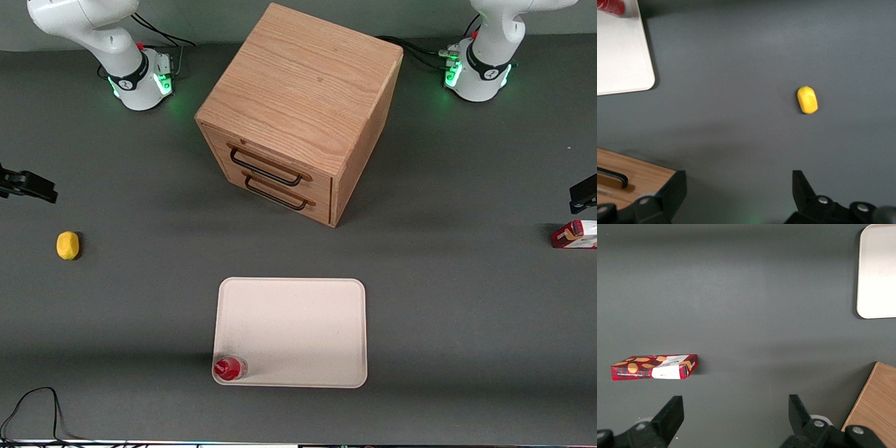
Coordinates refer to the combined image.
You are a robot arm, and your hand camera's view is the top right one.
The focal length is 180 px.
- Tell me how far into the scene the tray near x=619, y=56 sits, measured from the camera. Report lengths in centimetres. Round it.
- Roughly 50 centimetres from the viewpoint.
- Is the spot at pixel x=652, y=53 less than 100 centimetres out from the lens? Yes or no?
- Yes
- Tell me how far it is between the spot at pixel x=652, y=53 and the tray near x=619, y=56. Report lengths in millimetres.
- About 92 millimetres.
